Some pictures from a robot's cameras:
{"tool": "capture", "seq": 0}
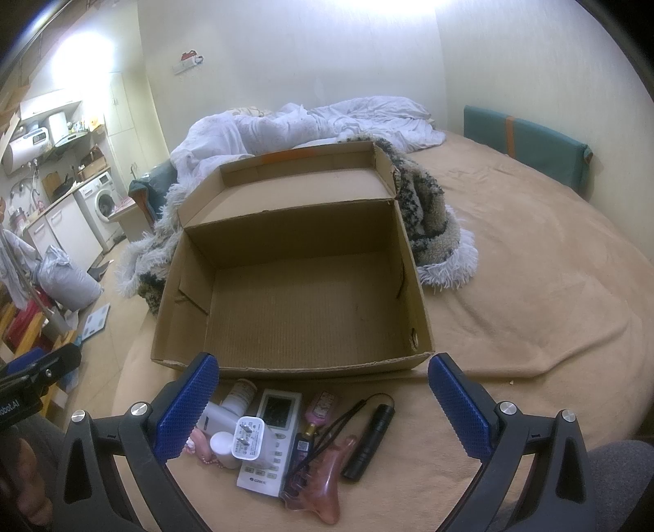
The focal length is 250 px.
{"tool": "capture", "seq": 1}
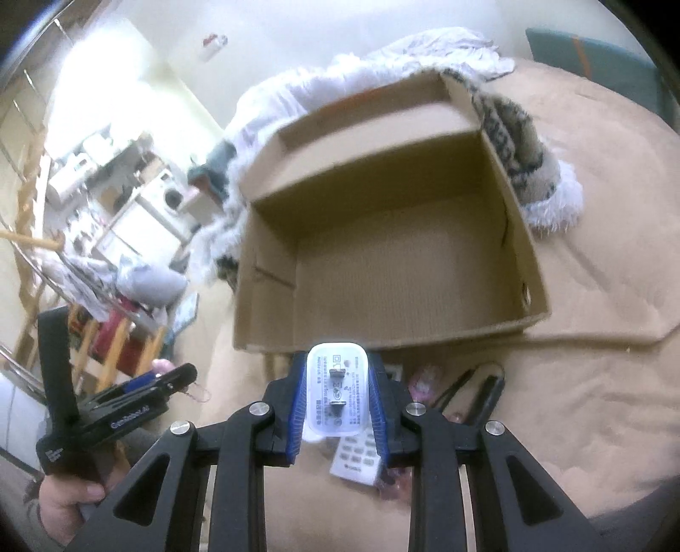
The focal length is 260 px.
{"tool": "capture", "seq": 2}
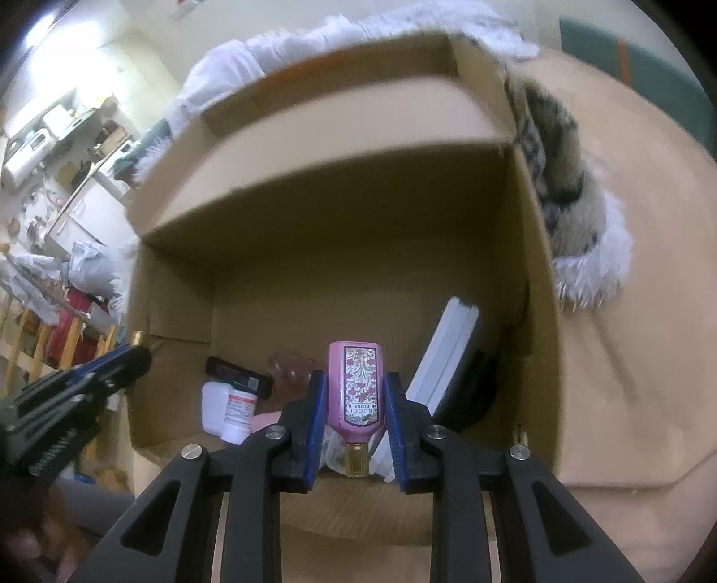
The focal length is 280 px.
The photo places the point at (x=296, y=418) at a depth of 0.089 m.
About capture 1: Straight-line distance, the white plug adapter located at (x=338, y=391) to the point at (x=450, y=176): 0.263 m.
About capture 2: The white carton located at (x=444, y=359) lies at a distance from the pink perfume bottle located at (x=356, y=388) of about 0.063 m.
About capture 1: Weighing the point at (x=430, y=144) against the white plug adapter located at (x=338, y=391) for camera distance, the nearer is the white plug adapter located at (x=338, y=391).
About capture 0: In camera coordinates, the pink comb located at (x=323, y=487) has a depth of 0.179 m.
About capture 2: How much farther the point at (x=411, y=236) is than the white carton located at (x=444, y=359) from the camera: 0.057 m.
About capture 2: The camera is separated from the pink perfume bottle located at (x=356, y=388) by 0.114 m.
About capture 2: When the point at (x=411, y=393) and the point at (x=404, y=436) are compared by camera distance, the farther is the point at (x=411, y=393).
